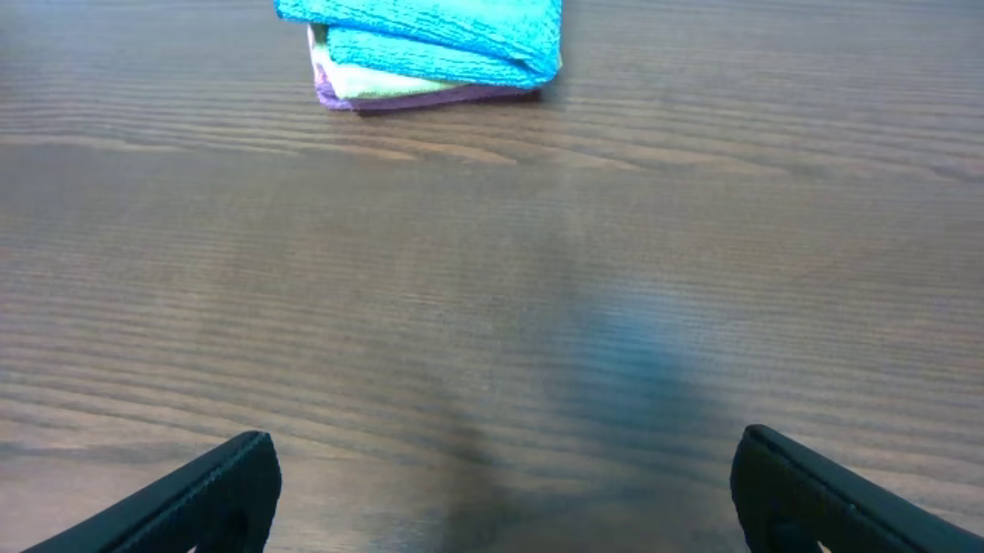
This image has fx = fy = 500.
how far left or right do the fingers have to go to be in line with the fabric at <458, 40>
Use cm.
2 to the left
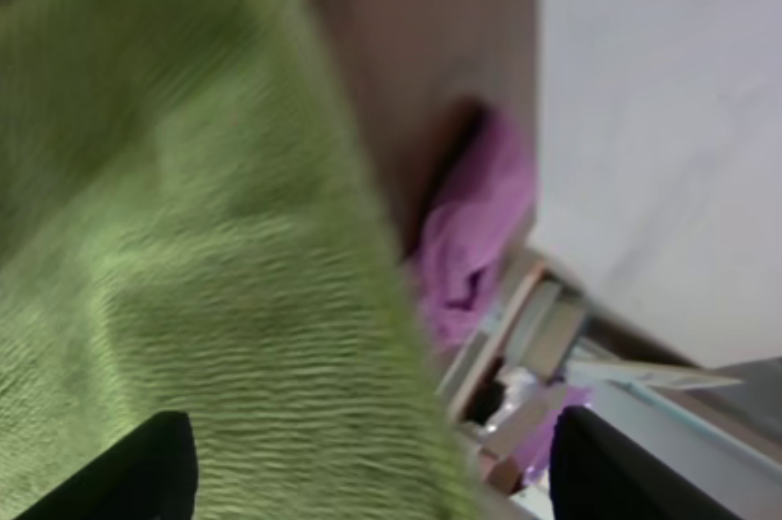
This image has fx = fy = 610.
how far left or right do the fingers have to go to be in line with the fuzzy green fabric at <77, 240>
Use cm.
6 to the left
